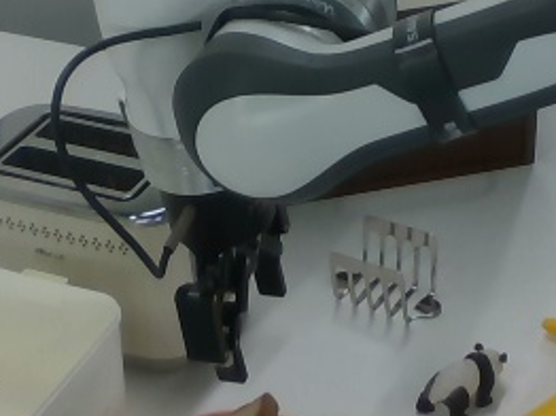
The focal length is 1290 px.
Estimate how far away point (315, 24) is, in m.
0.691
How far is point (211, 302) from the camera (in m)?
0.851
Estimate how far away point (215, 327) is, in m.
0.861
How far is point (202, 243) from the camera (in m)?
0.859
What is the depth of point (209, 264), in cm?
87.0
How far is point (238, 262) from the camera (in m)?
0.888
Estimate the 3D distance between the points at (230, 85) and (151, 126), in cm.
14.6
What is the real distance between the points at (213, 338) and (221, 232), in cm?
7.3
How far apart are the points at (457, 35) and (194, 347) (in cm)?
34.3
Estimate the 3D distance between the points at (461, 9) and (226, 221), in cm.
26.7
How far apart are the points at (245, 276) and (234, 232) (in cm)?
4.7
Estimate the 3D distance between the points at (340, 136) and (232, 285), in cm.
25.1
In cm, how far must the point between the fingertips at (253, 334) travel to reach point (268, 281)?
4.5
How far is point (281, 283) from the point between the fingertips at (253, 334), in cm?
4.6
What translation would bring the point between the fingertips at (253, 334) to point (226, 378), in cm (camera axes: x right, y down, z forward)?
-2.0, 2.6, -4.4
